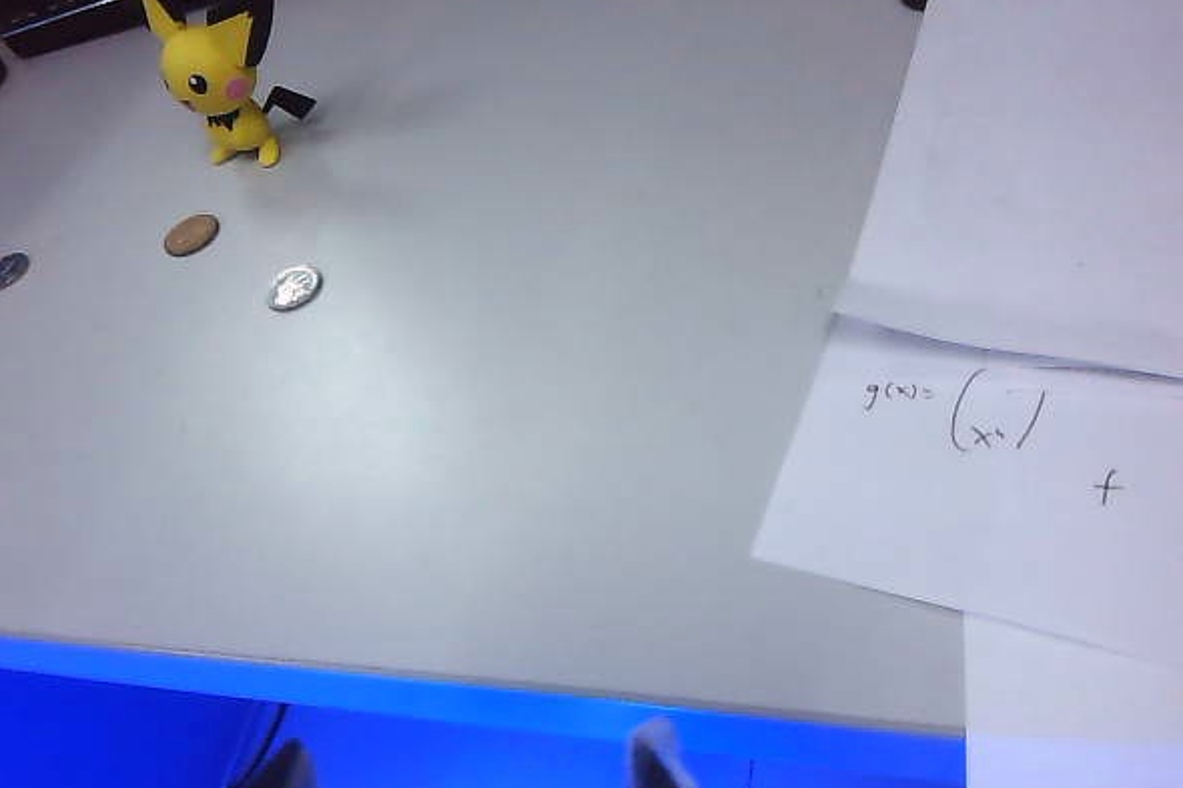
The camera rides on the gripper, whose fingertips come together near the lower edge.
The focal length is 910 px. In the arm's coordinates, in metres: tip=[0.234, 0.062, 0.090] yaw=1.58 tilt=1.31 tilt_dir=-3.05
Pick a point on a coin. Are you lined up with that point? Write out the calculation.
Coin: at (193, 235)
Going straight down, the gripper lands: below the picture
Gap right in the picture: about -0.147 m
Gap up in the picture: about 0.222 m
Picture right, in the arm's axes = (cos(yaw), sin(yaw)) = (cos(1.58), sin(1.58)) = (-0.009, 1.000)
Picture up, in the arm's axes = (-sin(yaw), cos(yaw)) = (-1.000, -0.009)
Move = gap right * picture right + gap up * picture up = -0.147 * (-0.009, 1.000) + 0.222 * (-1.000, -0.009) = (-0.221, -0.149) m
Goal = tip + move = (0.234, 0.062) + (-0.221, -0.149) = (0.013, -0.087) m
Length of the move = sqrt((-0.221)^2 + (-0.149)^2) = 0.267 m
Lined up (within 0.02 m)? 0.267 >= 0.02, so no
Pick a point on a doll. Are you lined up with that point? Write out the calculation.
Doll: at (221, 91)
Going straight down, the gripper lands: below the picture
Gap right in the picture: about -0.123 m
Gap up in the picture: about 0.250 m
Picture right, in the arm's axes = (cos(yaw), sin(yaw)) = (cos(1.58), sin(1.58)) = (-0.009, 1.000)
Picture up, in the arm's axes = (-sin(yaw), cos(yaw)) = (-1.000, -0.009)
Move = gap right * picture right + gap up * picture up = -0.123 * (-0.009, 1.000) + 0.250 * (-1.000, -0.009) = (-0.249, -0.125) m
Goal = tip + move = (0.234, 0.062) + (-0.249, -0.125) = (-0.015, -0.063) m
Length of the move = sqrt((-0.249)^2 + (-0.125)^2) = 0.279 m
Lined up (within 0.02 m)? 0.279 >= 0.02, so no
